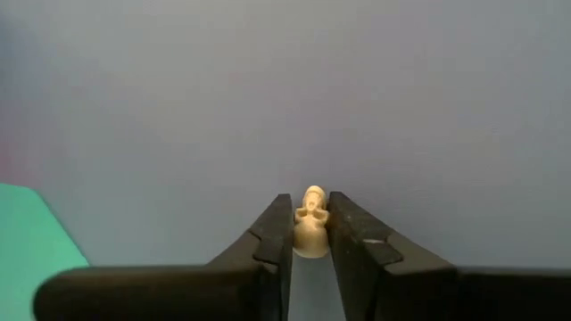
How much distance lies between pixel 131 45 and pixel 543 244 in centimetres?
19.0

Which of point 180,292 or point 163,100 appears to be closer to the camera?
point 180,292

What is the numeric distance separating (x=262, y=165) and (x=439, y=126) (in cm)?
6.5

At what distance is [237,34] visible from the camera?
129 mm

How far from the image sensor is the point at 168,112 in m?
0.137

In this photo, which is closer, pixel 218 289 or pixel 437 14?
pixel 218 289

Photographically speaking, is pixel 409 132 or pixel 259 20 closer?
pixel 409 132

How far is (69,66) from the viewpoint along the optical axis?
168 millimetres

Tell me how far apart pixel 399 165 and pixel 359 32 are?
53mm

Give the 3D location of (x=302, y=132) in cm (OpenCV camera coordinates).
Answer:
(0.7, -1.1, 11.2)

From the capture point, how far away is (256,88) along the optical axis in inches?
4.81

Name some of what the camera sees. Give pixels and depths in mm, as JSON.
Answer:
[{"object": "small cream skull trinket", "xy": [310, 222], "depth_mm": 93}]

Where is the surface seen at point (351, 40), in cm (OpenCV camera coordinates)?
(2.6, -4.6, 11.1)

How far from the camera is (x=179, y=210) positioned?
0.127 meters

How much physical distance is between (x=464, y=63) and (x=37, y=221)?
217 millimetres

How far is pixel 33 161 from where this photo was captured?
0.167m

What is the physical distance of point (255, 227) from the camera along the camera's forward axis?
0.075m

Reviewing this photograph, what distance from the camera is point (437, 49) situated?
0.099 m
